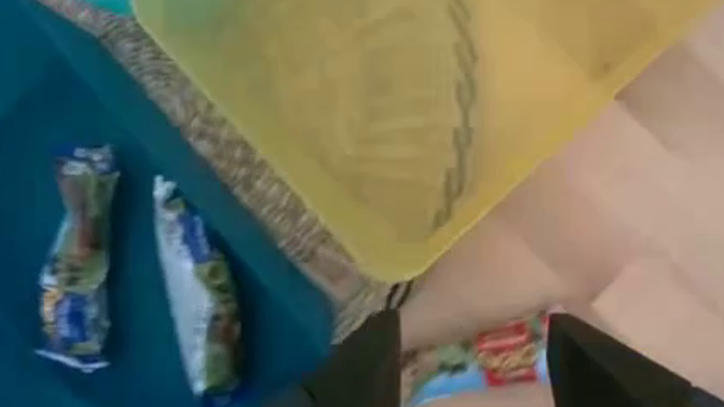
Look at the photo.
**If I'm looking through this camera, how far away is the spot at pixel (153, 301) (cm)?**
33.6 centimetres.

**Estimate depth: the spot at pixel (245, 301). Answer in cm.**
31.9 centimetres.

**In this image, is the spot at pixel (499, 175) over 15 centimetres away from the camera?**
Yes.

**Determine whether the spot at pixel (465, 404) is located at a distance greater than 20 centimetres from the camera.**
Yes.

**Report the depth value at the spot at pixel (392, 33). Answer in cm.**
31.5 centimetres.

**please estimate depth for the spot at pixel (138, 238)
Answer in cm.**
33.8 centimetres.

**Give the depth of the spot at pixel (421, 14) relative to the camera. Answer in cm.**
31.1 centimetres.

